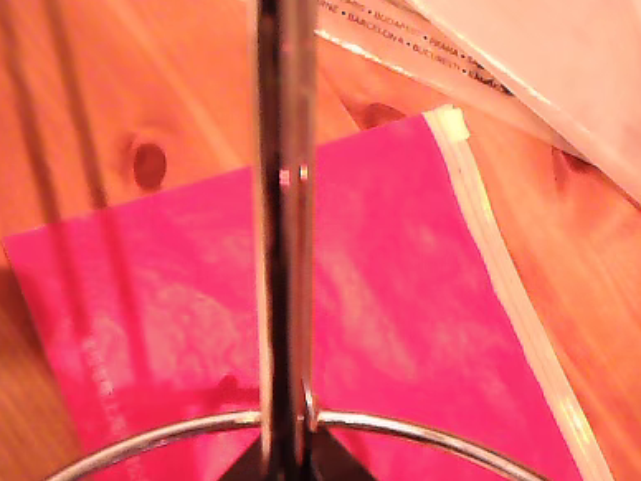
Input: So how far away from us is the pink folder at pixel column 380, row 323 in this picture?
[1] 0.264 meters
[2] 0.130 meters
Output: 1
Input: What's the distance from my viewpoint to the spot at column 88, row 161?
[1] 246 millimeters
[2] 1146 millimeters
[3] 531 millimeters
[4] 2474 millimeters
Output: 1
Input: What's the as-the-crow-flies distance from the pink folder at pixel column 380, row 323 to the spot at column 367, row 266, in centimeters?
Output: 2.1 centimeters
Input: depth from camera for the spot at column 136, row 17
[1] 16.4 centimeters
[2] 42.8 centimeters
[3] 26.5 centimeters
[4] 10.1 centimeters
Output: 3
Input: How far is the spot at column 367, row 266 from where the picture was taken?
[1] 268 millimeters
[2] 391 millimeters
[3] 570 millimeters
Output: 1
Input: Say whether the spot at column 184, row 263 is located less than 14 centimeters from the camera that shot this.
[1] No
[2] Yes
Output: 1
